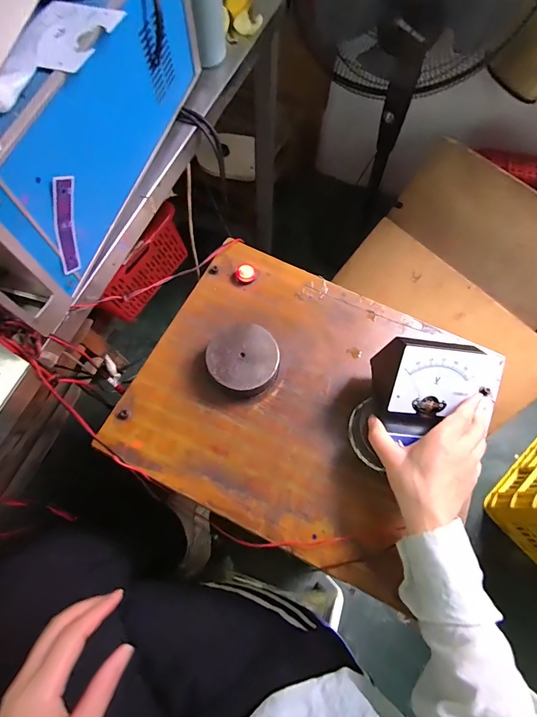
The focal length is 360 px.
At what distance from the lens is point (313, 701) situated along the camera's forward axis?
0.355m

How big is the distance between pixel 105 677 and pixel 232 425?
0.260 meters

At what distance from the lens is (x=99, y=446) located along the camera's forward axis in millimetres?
449

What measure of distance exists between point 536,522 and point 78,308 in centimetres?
113.3

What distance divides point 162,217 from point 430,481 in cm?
86.1

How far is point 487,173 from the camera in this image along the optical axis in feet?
2.906

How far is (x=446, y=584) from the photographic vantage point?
31.5cm

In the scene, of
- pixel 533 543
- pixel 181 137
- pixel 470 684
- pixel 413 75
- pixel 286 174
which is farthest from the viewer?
pixel 286 174

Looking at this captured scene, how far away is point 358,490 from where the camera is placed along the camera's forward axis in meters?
0.435

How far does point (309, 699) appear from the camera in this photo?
0.356 m

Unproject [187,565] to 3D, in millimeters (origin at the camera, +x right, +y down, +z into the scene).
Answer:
(-176, 452, 792)

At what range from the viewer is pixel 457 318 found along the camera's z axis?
39.16 inches

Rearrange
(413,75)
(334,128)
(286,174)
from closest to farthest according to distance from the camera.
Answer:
(413,75) → (334,128) → (286,174)

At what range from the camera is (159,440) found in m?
0.455

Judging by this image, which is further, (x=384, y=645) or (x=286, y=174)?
(x=286, y=174)

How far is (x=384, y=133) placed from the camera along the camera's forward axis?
1.022 meters

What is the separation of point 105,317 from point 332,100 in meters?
1.051

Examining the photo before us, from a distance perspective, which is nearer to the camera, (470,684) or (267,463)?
(470,684)

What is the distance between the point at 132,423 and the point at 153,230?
0.635 meters

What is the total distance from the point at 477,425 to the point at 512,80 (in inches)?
36.12

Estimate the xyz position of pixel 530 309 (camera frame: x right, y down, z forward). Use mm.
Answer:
(654, -121, 902)

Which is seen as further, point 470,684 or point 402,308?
point 402,308

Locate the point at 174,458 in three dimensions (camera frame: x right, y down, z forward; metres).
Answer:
(-0.117, 0.125, 0.450)
